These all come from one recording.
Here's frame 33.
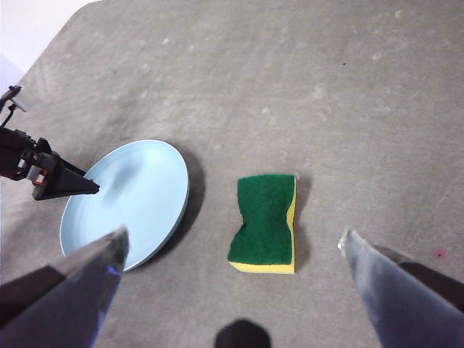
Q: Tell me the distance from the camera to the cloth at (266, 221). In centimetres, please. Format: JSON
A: {"result_cm": 33.8}
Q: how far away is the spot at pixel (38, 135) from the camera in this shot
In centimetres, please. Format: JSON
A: {"result_cm": 65.9}
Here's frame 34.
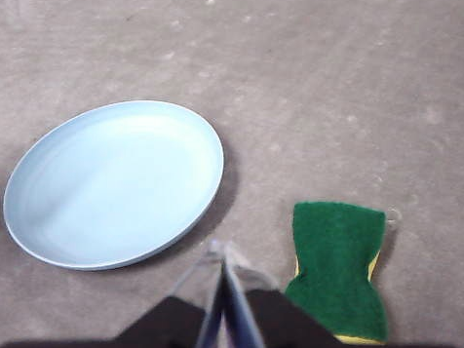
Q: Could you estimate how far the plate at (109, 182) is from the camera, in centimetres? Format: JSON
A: {"result_cm": 41.7}
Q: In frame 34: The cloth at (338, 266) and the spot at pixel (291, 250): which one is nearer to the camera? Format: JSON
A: {"result": "cloth at (338, 266)"}
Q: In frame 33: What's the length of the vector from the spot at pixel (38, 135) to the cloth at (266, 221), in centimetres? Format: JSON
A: {"result_cm": 55.0}
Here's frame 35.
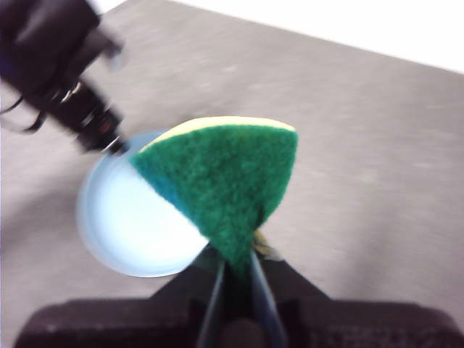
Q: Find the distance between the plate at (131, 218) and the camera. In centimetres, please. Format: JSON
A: {"result_cm": 46.8}
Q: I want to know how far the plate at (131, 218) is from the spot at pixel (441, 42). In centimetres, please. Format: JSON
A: {"result_cm": 64.7}
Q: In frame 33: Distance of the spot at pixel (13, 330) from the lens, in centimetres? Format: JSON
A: {"result_cm": 7.1}
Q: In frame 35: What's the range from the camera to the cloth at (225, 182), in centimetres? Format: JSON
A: {"result_cm": 9.9}
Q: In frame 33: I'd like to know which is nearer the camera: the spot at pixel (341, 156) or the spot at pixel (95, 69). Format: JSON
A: {"result": "spot at pixel (341, 156)"}
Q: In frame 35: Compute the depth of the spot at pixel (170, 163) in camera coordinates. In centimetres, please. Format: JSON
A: {"result_cm": 9.9}
